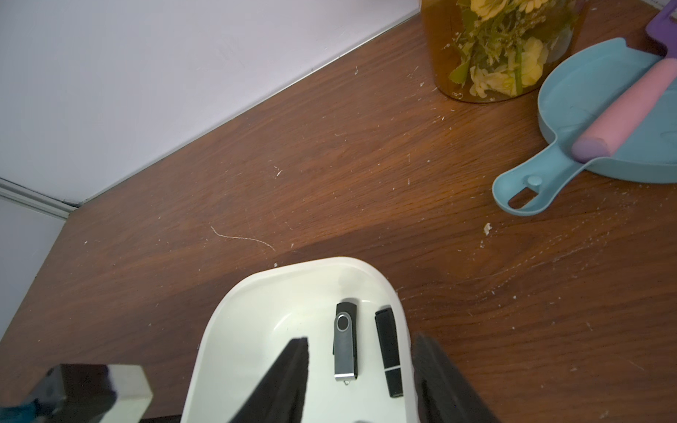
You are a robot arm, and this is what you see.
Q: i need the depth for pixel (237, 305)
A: Approximately 21.7 centimeters.
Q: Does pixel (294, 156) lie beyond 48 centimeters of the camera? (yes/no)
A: No.
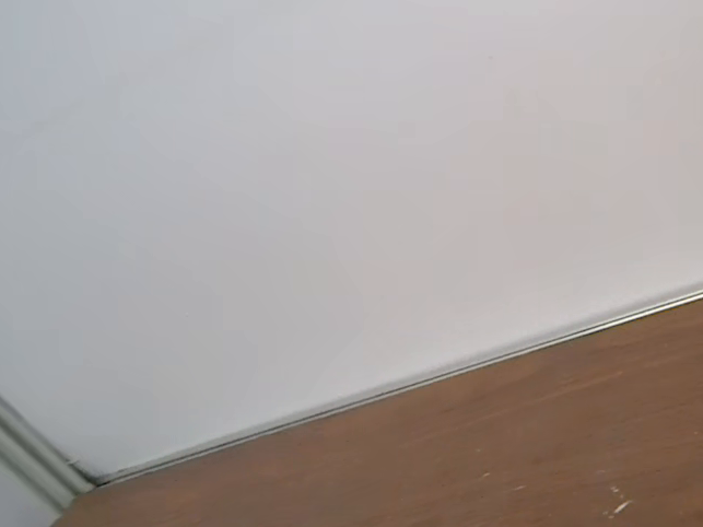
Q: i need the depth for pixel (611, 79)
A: Approximately 48.2 centimeters.
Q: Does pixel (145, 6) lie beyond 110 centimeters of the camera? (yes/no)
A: No.
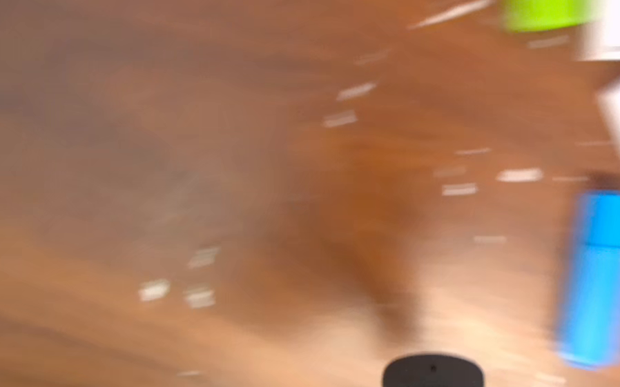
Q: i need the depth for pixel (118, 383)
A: Approximately 15.0 centimeters.
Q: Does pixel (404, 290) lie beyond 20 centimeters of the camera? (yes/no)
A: No.
